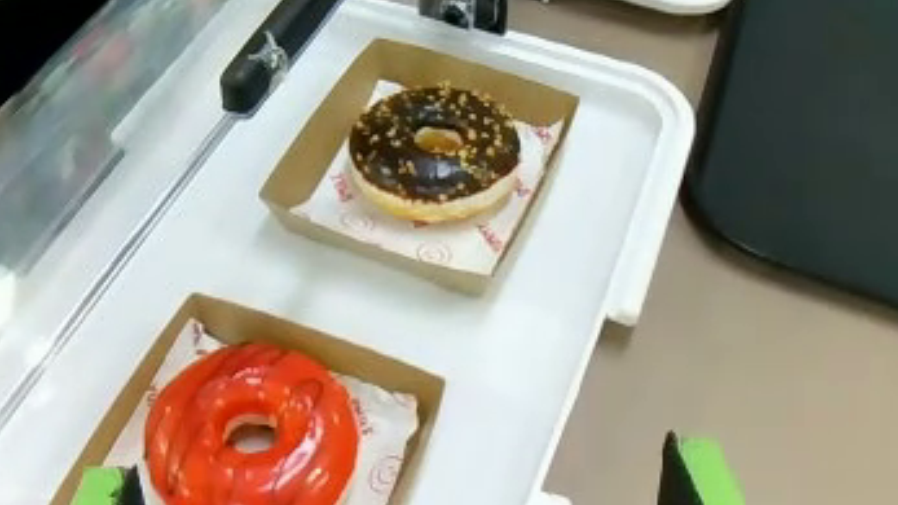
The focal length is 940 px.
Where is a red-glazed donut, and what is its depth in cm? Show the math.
Location: (236, 495)
Opposite edges: (146, 445), (355, 445)
Apparent size = 355 - 146 = 209 px
True size ~ 8.9 cm
Distance = focal length * true size / apparent size = 940 * 8.9 / 209 = 40.0 cm
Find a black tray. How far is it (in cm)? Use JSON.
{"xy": [881, 141], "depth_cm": 52.9}
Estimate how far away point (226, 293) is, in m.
0.476
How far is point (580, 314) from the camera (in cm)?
45.5
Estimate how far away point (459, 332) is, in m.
0.454
